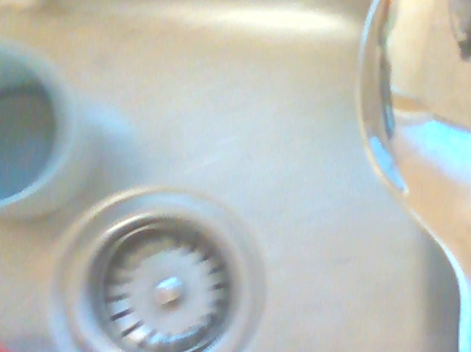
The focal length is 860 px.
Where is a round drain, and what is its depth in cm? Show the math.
Position in the image: (157, 293)
Edge pixels: (55, 277), (260, 306)
Apparent size = √((260 − 55)² + (306 − 277)²) = 207 px
True size ≈ 11.6 cm
Depth = focal length × true size ÷ apparent size = 860 × 11.6 ÷ 207 = 48.2 cm
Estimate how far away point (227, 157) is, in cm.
49.3
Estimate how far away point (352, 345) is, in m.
0.472
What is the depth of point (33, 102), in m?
0.495
